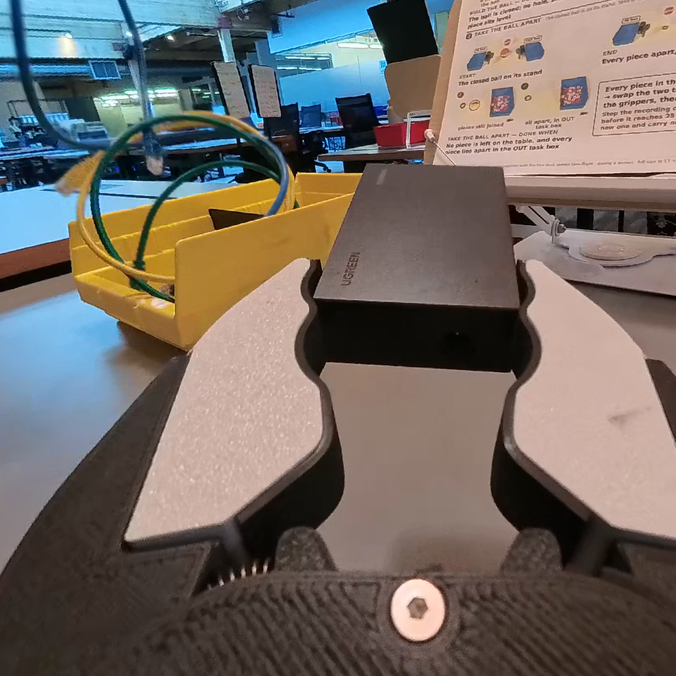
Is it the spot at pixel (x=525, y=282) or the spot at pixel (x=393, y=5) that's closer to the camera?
The spot at pixel (x=525, y=282).
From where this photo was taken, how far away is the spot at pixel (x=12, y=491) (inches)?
Approximately 11.6 in.
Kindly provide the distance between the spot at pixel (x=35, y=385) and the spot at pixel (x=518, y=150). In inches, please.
Approximately 17.1 in.
